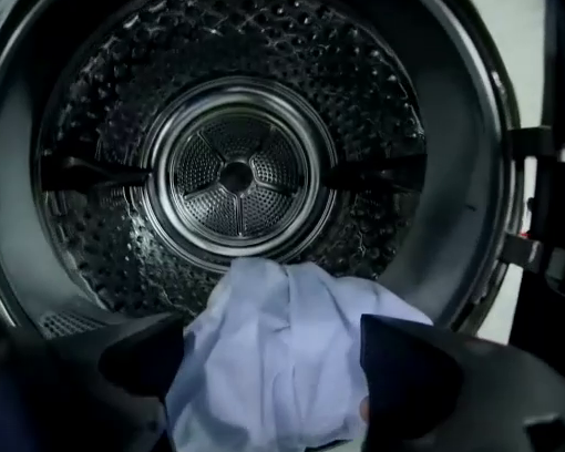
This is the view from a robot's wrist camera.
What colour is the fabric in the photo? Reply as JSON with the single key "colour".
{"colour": "light blue"}
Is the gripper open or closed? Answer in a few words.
Open, with its fingers apart
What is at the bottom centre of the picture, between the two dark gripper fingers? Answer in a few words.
A crumpled piece of fabric
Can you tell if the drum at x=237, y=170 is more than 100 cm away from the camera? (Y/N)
N.
